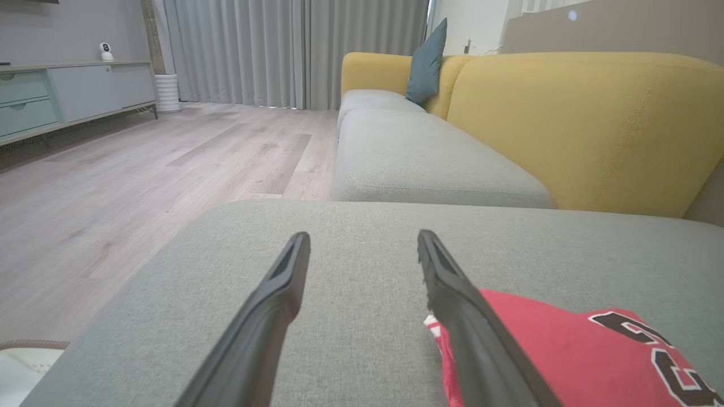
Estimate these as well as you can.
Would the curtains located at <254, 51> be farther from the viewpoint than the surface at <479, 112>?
yes
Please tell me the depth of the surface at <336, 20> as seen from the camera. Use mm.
3204 mm from the camera.
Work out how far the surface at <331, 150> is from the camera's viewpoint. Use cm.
Looks like 205.4 cm.
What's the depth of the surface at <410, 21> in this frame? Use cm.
324.5 cm, roughly.
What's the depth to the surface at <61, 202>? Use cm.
I'd say 113.7 cm.
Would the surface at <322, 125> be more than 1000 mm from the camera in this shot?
yes
